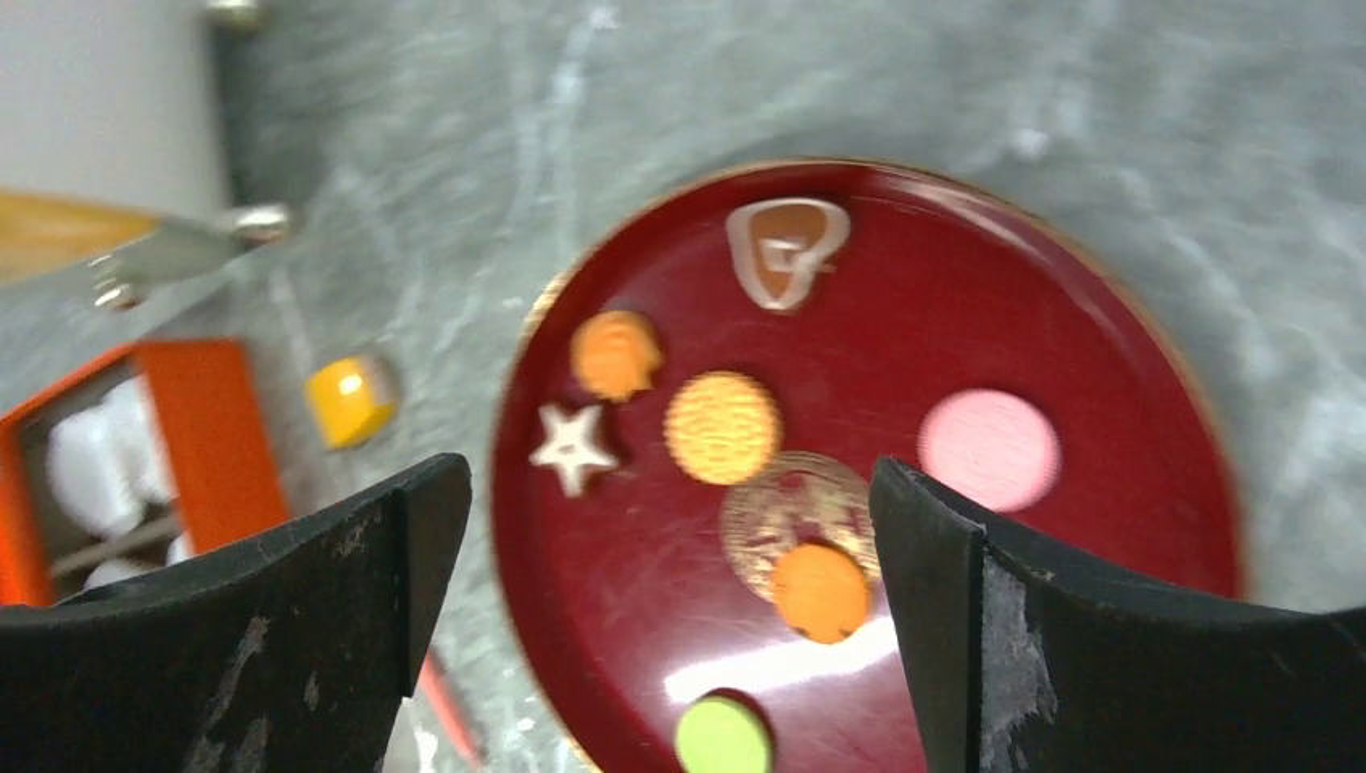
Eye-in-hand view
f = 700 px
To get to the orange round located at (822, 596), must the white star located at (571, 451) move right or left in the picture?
right
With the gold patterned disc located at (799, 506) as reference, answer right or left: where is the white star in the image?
left
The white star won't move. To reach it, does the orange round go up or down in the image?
up
